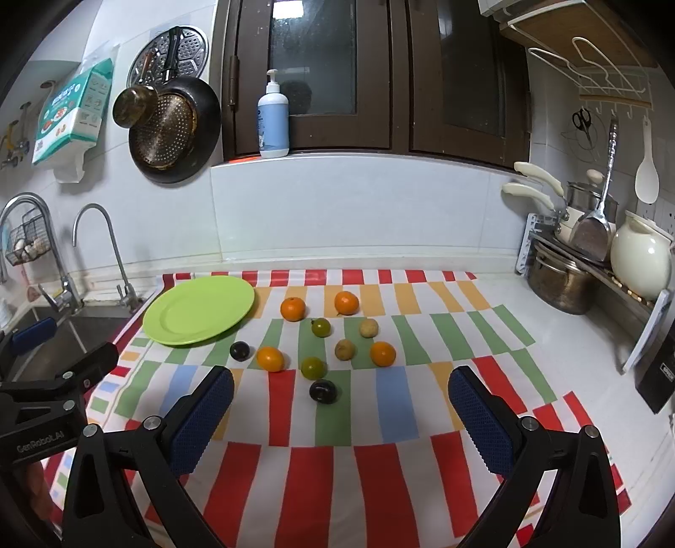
Query: What's the z-distance of point 290,108 from the camera (millimeters)? Tell me briefly.
Result: About 445 millimeters from the camera.
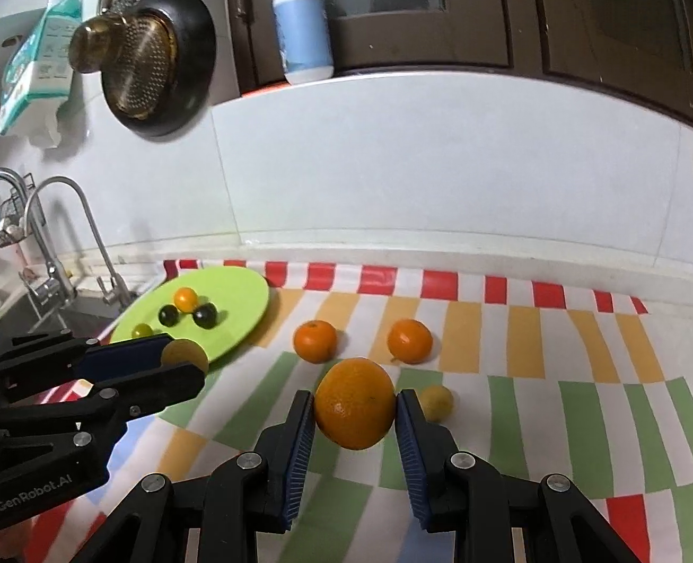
Query: What's the z-distance of point 270,407 from the camera (millimeters)? Tell me briefly.
Result: About 255 millimeters from the camera.
